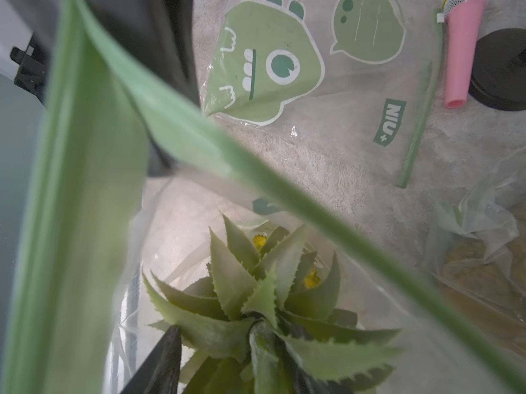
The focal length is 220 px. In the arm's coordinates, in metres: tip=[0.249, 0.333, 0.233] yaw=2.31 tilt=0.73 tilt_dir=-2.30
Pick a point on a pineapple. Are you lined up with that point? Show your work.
Pineapple: pixel (295, 341)
Spot straight below the gripper: (250, 291)
Offset right in the picture ≈ 0.023 m
Offset up in the picture ≈ 0.002 m
Picture right, in the arm's axes = (cos(yaw), sin(yaw)) = (cos(2.31), sin(2.31)) = (-0.674, 0.739)
Picture up, in the arm's axes = (-sin(yaw), cos(yaw)) = (-0.739, -0.674)
Move = offset right × picture right + offset up × picture up = 0.023 × (-0.674, 0.739) + 0.002 × (-0.739, -0.674) = (-0.017, 0.016) m
New position = tip + move = (0.249, 0.333) + (-0.017, 0.016) = (0.232, 0.349) m
Distance to move = √((-0.017)² + 0.016²) = 0.023 m
Lined up (within 0.02 m)? 0.023 ≥ 0.02, so no
